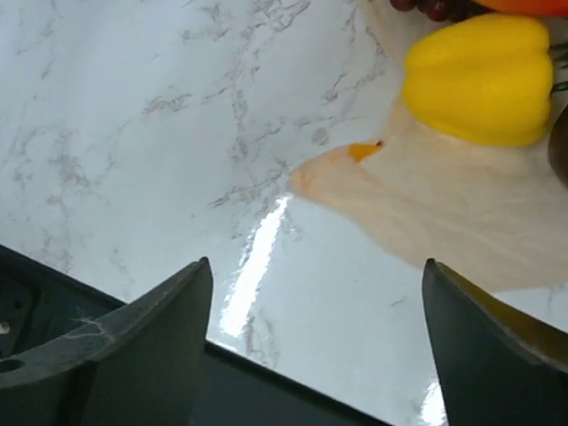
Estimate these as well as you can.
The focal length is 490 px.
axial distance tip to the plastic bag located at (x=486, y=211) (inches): 5.1
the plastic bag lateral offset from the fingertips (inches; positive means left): -4.5
